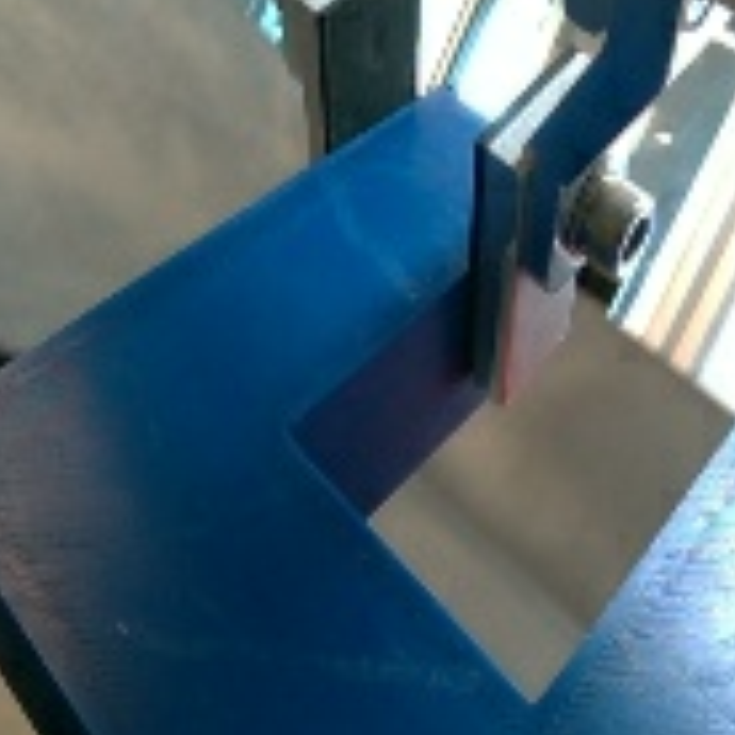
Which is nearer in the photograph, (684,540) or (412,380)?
(684,540)

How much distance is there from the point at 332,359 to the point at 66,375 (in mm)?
35

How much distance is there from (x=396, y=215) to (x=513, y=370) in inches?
1.04

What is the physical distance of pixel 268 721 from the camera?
3.32 inches

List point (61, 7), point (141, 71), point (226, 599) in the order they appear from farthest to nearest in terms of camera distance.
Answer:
point (141, 71) → point (61, 7) → point (226, 599)

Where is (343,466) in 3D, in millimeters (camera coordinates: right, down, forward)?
(-3, 11, 121)

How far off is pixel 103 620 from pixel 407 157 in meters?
0.08

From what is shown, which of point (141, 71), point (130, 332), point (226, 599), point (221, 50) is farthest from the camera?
point (221, 50)

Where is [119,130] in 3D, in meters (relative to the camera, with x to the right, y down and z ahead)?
(-0.114, -0.082, 0.393)

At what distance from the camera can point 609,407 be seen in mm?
572

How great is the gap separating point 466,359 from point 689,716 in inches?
2.38

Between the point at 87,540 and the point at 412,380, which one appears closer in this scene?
the point at 87,540

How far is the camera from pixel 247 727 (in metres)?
0.08

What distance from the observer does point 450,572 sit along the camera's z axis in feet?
1.51

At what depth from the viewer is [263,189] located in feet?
1.66

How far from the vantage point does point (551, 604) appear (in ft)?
1.80

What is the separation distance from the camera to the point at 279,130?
0.54 m

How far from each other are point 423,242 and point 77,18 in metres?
0.31

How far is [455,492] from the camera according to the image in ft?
1.95

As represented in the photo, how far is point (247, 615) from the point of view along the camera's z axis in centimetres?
9.1

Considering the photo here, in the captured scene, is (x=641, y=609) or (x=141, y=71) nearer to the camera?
(x=641, y=609)

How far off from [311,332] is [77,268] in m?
0.26

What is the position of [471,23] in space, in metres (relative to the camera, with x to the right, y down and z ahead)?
(0.331, -0.814, 2.684)
